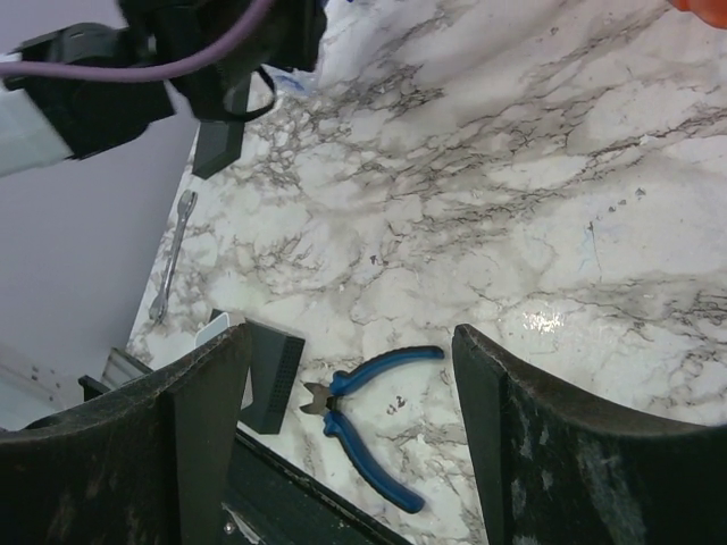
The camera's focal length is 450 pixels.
- camera to the surface at (479, 346) distance pls
Answer in centimetres. Digits only.
= 11.6
- Distance of the surface at (573, 441) from the lens (centimetres)? Digits only.
= 6.0
- How far does the surface at (525, 243) lie from the point of view of this shot (centimetres)? Digits only.
= 32.8
- How far is the surface at (315, 388) beyond the surface at (102, 521) as seen from the camera (centimetres)? Digits only.
= 34.0
- Give me the range from the camera to the surface at (635, 85). Answer in centimetres. Digits only.
= 30.5
- Compute the norm of the vector from the surface at (315, 388) to the surface at (524, 151). Answer in centimetres. Digits only.
= 27.1
